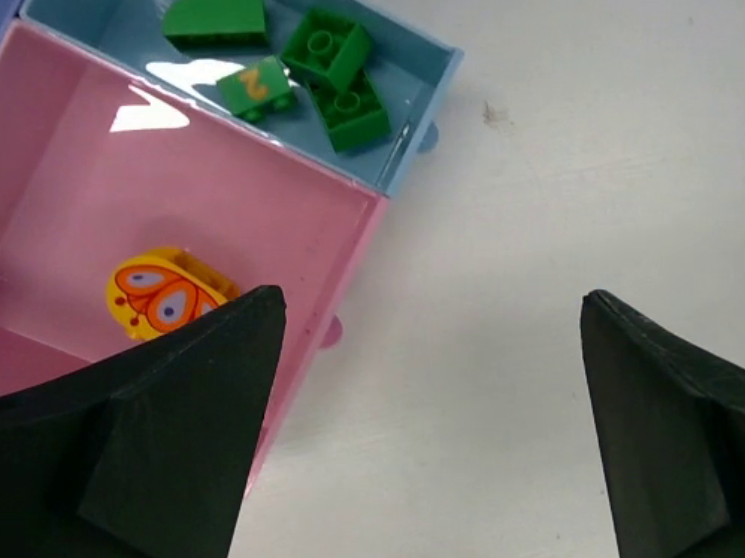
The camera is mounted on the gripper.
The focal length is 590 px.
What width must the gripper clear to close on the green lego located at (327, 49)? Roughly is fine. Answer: 4 centimeters
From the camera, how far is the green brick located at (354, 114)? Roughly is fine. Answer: 30 centimeters
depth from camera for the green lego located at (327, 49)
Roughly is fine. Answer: 28 centimeters
